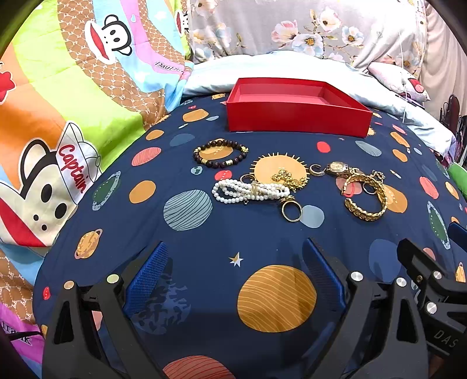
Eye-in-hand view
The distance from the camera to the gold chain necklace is 176 millimetres.
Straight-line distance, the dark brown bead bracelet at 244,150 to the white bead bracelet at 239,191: 77 millimetres.
